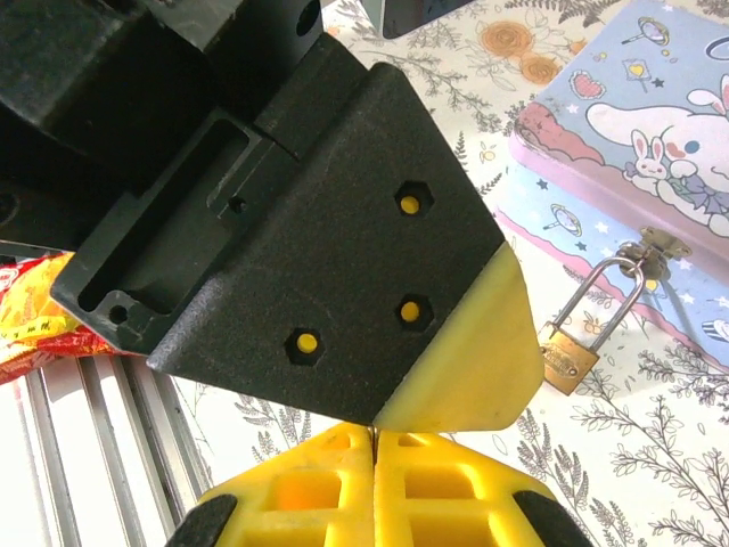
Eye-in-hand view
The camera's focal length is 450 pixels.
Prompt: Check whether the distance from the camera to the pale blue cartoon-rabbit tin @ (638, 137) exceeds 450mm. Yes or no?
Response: No.

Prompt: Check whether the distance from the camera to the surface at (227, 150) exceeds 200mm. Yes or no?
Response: No.

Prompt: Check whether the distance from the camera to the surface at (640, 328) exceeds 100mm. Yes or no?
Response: Yes.

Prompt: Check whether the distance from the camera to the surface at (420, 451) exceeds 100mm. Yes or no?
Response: No.

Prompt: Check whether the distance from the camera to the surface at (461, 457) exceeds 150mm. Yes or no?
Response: No.

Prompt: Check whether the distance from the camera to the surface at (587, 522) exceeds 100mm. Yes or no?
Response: Yes.

